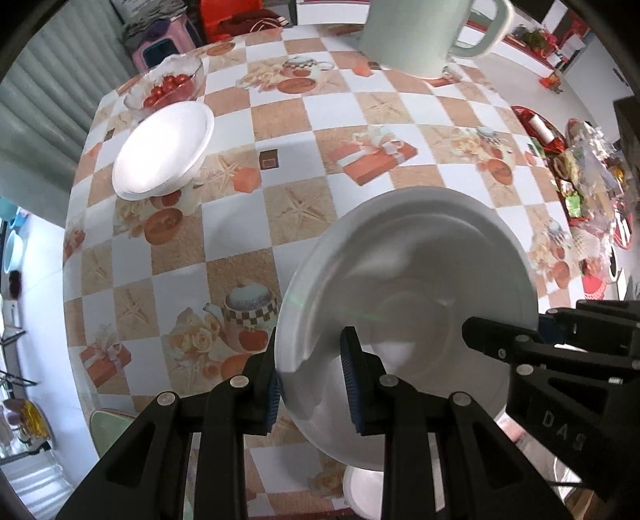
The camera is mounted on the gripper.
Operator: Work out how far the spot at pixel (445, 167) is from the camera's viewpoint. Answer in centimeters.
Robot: Close to 24.2 centimeters.
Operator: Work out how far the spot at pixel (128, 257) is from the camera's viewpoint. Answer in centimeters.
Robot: Close to 22.5 centimeters.
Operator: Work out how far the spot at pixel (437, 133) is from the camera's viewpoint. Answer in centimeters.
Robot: Close to 24.9 centimeters.
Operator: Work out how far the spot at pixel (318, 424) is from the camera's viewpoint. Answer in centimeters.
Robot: Close to 9.6 centimeters.
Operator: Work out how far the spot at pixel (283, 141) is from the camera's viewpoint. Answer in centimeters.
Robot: Close to 24.8 centimeters.
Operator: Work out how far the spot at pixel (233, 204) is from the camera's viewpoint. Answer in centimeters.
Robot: Close to 23.5 centimeters.
